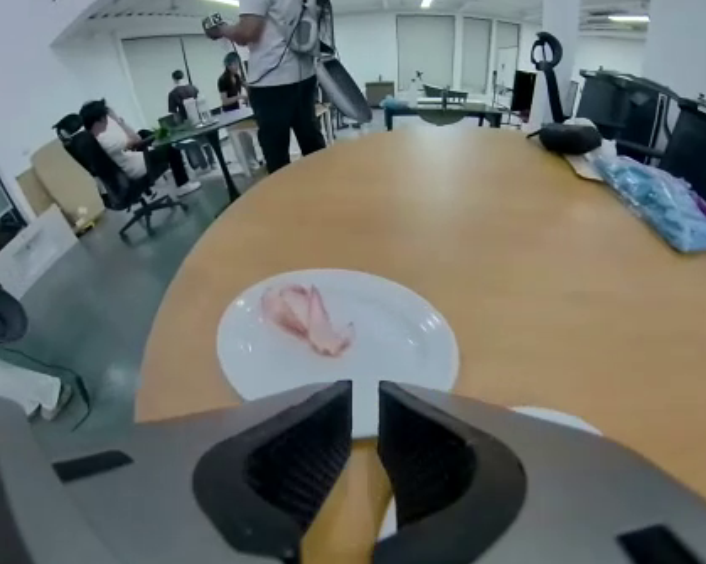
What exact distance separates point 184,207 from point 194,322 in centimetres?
248.9

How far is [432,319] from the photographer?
17.6cm

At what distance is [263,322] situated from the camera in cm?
19.6

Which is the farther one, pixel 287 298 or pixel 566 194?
pixel 566 194

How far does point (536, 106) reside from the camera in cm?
153.7

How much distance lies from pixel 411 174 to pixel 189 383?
1.277 feet

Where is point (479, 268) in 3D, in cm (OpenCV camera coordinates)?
(11.7, -1.1, 22.0)

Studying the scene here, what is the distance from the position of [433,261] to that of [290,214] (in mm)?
196

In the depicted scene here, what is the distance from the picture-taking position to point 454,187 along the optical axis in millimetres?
333

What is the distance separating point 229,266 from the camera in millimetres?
263

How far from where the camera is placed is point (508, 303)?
18.9 centimetres

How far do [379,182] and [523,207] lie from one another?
0.207 metres

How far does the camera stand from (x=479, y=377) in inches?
6.04

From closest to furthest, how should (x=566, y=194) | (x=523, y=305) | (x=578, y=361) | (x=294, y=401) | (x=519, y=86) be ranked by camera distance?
(x=294, y=401)
(x=578, y=361)
(x=523, y=305)
(x=566, y=194)
(x=519, y=86)

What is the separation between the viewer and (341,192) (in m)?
0.351

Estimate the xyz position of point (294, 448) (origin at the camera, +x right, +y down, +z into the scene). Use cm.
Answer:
(-1.8, 5.1, 7.0)

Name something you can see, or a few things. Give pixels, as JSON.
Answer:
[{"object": "standing person", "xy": [278, 44]}]

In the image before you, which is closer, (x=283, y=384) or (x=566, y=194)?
(x=283, y=384)
